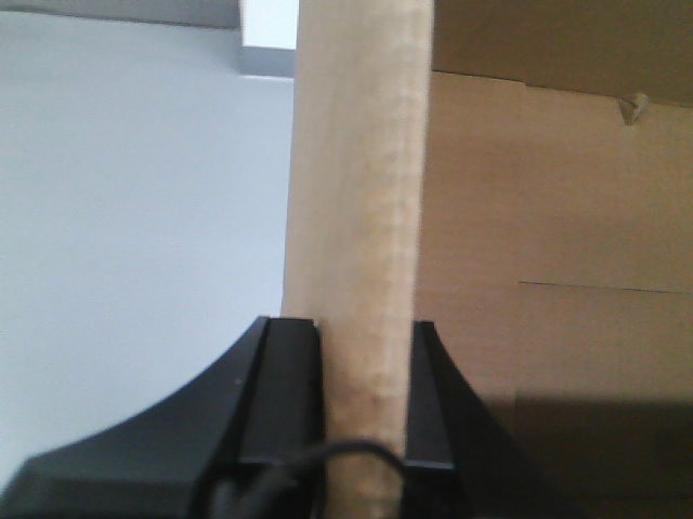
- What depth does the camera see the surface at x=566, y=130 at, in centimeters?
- Close to 39.8 cm.
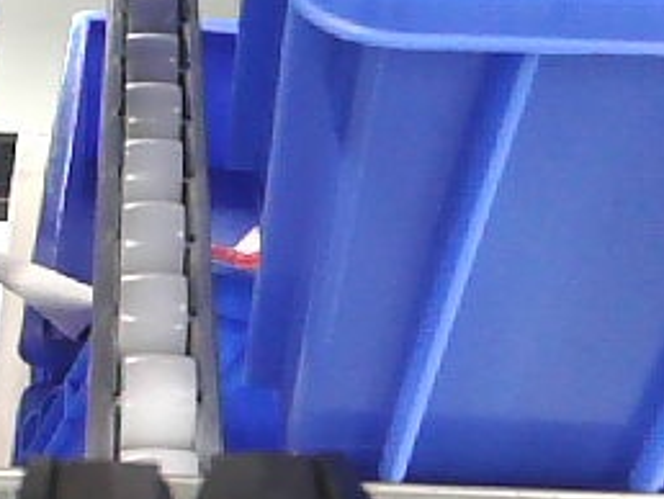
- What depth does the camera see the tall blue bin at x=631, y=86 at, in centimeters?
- Close to 27.0 cm.
